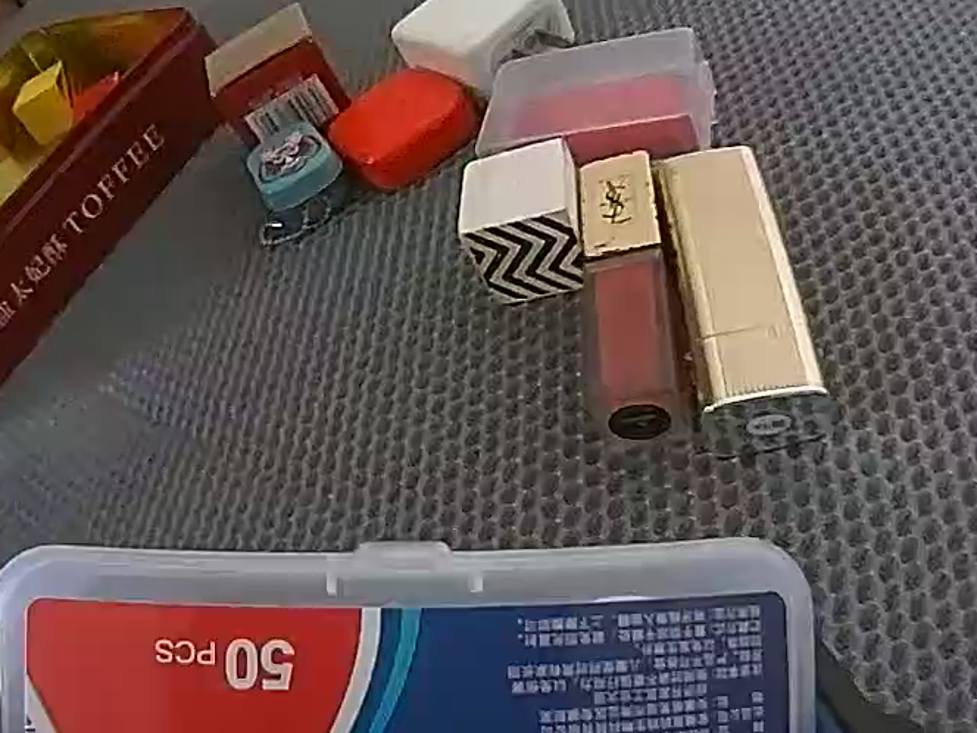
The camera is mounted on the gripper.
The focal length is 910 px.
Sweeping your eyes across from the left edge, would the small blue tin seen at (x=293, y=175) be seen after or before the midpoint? Before
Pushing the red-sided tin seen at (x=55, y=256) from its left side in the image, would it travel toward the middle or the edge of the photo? The middle
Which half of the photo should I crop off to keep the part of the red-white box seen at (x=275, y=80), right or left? Right
